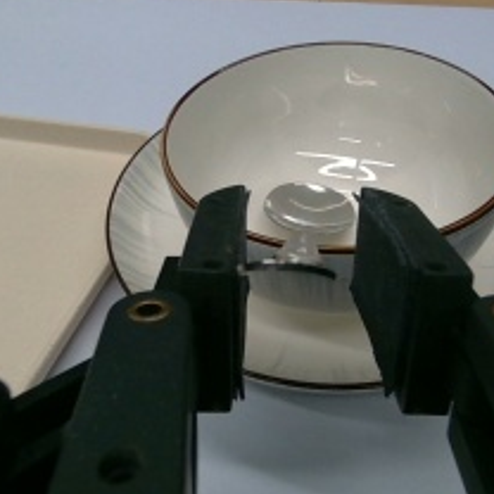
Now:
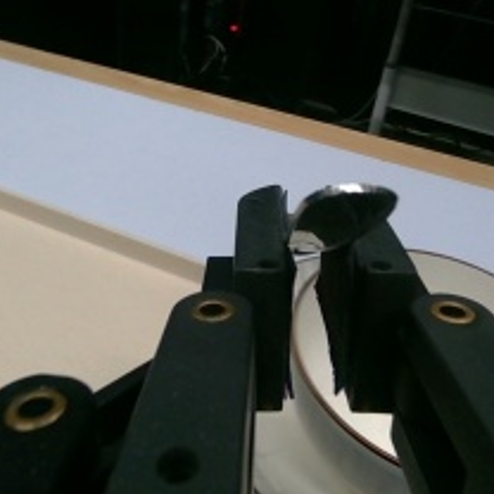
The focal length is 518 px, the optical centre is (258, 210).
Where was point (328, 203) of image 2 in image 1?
on the gripper
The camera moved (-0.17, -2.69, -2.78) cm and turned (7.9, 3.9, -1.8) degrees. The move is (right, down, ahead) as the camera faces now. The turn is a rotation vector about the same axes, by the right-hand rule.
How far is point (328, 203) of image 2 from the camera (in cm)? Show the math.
In image 1: it moves with the camera, so can't triangulate
Depth: about 8.2 cm
